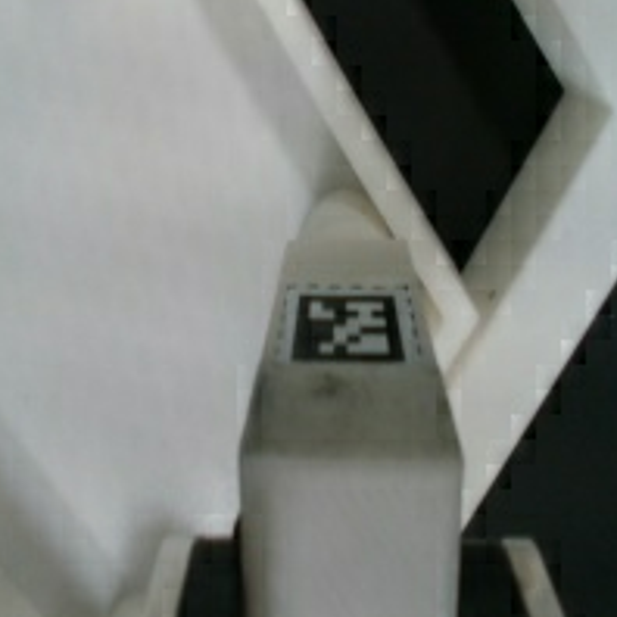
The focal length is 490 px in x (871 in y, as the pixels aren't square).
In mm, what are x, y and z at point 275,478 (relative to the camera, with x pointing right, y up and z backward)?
(-4, -12, -64)

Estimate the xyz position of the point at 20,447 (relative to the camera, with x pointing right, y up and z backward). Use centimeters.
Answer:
(-10.3, -2.8, -17.9)

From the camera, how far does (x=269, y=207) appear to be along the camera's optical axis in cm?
15.7

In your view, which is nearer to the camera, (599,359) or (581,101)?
(581,101)

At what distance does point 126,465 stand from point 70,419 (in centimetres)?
2.1

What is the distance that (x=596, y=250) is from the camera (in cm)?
12.4

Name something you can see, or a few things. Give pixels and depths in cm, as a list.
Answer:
- panel [88, 216]: 16.2 cm

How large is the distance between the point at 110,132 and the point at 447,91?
10.5 centimetres

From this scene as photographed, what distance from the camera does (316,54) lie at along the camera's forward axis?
0.413ft

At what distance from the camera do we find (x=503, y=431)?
0.134 meters

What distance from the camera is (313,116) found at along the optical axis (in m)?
0.151

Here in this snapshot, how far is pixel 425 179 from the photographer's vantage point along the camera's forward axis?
0.503 feet

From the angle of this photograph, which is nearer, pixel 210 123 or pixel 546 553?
pixel 210 123

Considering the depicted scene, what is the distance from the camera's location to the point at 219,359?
168 millimetres

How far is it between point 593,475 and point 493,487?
33 mm

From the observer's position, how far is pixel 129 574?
7.27 inches

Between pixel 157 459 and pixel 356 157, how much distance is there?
9.7 cm

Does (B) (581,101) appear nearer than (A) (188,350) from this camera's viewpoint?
Yes
